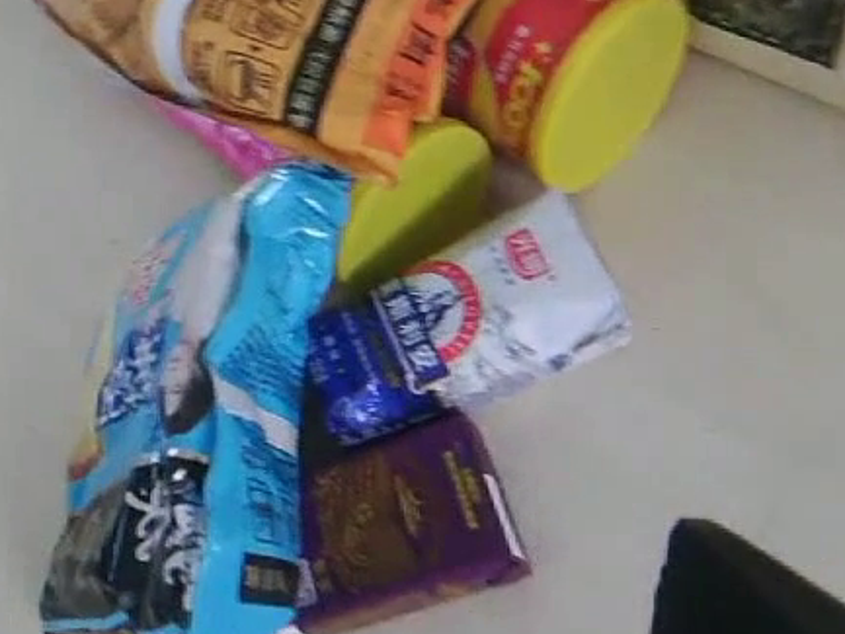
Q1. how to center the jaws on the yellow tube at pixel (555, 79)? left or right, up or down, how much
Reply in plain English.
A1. In the wrist camera view, aligning the jaws with the yellow tube at pixel (555, 79) takes a move of 76 mm right and 43 mm up.

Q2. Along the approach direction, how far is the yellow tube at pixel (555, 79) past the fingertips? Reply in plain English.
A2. The forward distance from the fingertips along the gripper's pointing direction to the yellow tube at pixel (555, 79) is 206 mm.

